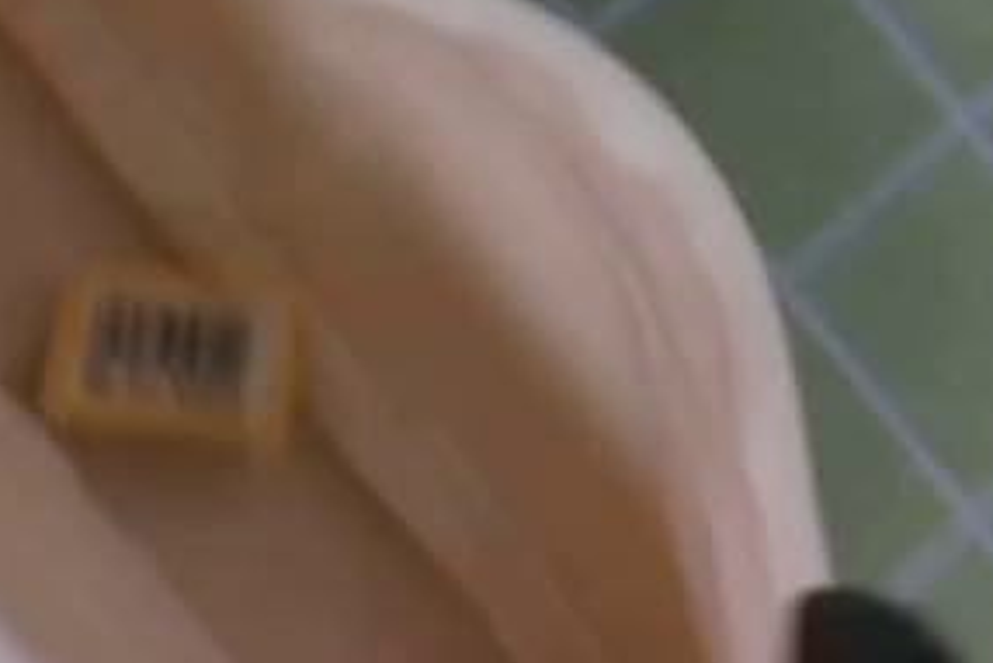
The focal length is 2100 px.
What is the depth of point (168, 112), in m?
0.298
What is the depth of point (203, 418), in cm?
29.3
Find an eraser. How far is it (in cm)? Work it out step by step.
Location: (168, 355)
Opposite edges: (46, 345), (299, 368)
Apparent size = √((299 − 46)² + (368 − 345)²) = 254 px
Real size ≈ 3.6 cm
Distance from the camera = focal length × real size ÷ apparent size = 2100 × 3.6 ÷ 254 = 29.8 cm
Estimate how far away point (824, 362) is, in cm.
33.7
